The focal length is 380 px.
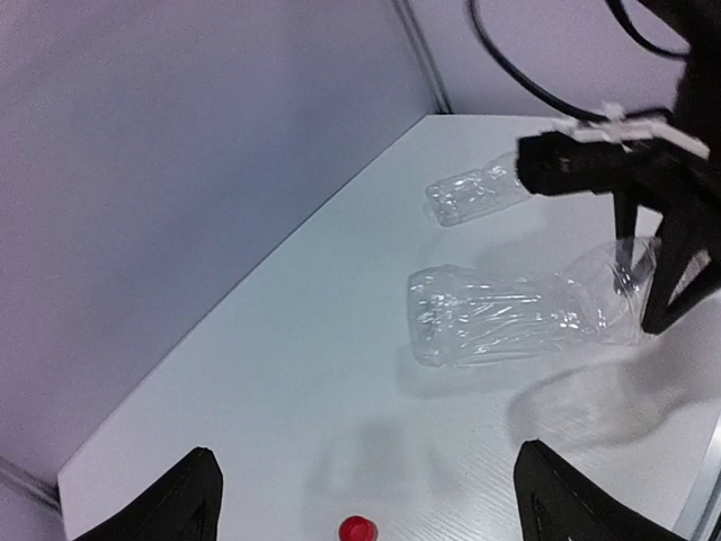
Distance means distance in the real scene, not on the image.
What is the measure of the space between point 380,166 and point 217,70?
36.6cm

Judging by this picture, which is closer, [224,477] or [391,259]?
[224,477]

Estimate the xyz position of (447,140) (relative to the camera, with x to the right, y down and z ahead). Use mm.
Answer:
(185, -240, 705)

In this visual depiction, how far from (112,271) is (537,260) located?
618mm

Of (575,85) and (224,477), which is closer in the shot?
(224,477)

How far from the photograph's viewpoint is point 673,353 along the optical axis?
0.844 feet

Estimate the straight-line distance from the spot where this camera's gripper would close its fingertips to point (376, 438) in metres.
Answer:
0.293

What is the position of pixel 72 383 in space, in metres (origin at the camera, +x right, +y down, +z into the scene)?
(-0.489, 0.209, 0.529)

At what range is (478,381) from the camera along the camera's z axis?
35.0 cm

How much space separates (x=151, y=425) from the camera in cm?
53.4

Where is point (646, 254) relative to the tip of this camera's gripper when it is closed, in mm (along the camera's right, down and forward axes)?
(165, -57, 80)

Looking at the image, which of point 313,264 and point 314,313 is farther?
point 313,264

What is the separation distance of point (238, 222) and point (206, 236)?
0.063 meters

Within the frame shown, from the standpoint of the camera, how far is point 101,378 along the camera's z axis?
1.850 feet

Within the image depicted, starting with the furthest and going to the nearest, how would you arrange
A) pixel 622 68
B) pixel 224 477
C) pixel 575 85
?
pixel 575 85
pixel 622 68
pixel 224 477

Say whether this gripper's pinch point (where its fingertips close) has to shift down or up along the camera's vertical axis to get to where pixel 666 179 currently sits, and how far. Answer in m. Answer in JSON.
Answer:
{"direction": "up", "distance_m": 0.095}

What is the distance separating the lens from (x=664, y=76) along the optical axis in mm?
424

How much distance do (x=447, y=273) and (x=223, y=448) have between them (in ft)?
1.191

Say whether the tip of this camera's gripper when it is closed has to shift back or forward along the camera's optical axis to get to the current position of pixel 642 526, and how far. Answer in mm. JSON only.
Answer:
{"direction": "back", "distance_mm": 48}

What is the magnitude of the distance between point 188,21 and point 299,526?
715 mm

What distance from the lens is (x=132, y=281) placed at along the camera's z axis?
56.8cm

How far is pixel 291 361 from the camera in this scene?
495 mm

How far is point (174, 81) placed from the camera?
1.721 ft

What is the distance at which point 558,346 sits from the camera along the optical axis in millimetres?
329

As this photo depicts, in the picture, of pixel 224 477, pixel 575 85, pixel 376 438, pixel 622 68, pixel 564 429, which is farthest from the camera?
pixel 575 85

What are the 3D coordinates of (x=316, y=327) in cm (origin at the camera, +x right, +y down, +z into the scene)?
(-5.0, 8.6, 51.9)

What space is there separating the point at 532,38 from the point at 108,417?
1058 mm
